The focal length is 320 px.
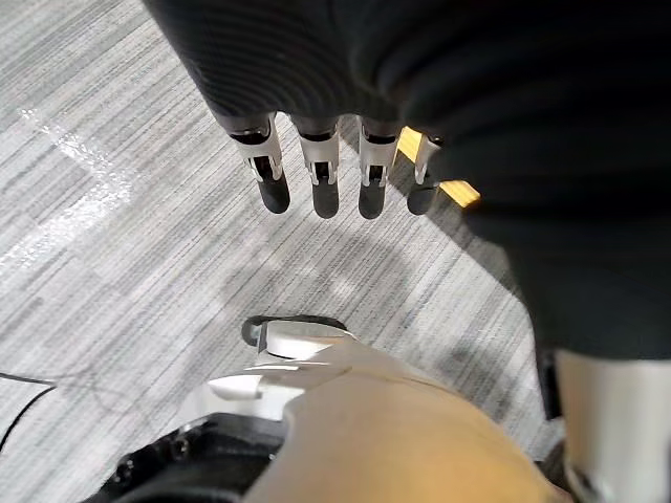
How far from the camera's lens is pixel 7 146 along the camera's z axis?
0.54 meters

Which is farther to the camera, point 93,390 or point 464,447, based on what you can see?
point 93,390

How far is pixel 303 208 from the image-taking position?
0.61 m

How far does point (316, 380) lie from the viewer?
0.533ft

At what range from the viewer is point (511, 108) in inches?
1.99

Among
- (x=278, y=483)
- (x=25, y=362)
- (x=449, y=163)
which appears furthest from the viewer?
(x=25, y=362)

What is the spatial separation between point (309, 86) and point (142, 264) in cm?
58.5

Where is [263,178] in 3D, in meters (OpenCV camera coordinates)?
(-0.037, -0.038, 0.144)

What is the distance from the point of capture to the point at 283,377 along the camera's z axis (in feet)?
0.57

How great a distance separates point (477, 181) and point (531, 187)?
1.0 cm

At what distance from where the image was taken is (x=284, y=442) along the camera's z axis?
0.13 m

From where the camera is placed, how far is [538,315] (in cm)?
8.4

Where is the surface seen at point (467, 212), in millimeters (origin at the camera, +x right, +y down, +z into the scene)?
(31, -13, 81)

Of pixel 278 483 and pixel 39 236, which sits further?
pixel 39 236

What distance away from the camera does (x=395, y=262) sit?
622 mm

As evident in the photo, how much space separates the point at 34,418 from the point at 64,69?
60.6 centimetres

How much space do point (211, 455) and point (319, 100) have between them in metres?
0.15

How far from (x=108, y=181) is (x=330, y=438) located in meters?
0.64

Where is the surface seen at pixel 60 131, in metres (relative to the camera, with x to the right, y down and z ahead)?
(-0.507, -0.232, 0.558)

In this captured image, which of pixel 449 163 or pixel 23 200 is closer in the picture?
pixel 449 163

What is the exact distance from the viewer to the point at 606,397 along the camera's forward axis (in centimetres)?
8.0

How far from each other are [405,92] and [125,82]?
75.1 cm

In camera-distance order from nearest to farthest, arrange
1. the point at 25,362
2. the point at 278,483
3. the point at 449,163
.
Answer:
the point at 449,163, the point at 278,483, the point at 25,362
